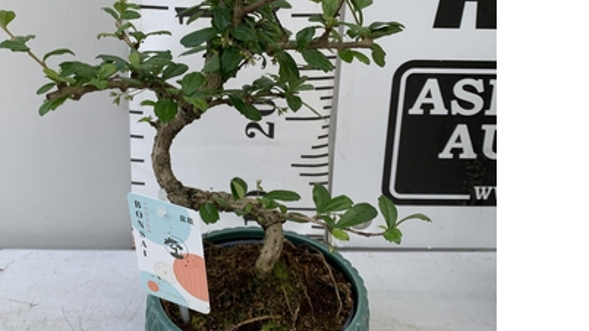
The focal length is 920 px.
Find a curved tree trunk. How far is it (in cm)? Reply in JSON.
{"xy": [208, 196], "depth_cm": 67.6}
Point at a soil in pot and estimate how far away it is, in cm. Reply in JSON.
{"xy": [270, 300], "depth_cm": 67.9}
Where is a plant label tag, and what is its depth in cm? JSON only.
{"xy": [170, 252], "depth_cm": 65.0}
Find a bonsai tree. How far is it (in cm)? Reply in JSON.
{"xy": [219, 72], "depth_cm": 63.2}
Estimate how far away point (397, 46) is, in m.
0.866
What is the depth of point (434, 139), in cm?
89.7
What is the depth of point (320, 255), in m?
0.739
